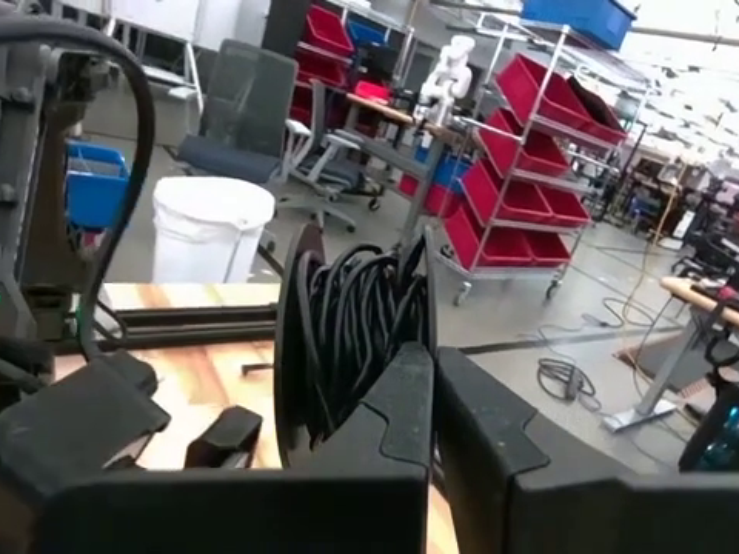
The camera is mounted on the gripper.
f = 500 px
camera distance: the surface at (519, 33) less than the surface at (210, 228)? Answer yes or no.
No
Of the surface at (672, 467) and the surface at (621, 351), which lies nearer to the camera?
The surface at (672, 467)
Report the depth value at the surface at (422, 516).
0.04 metres
Estimate the real-world distance between the surface at (672, 467) and the surface at (621, 351).
1.27 metres
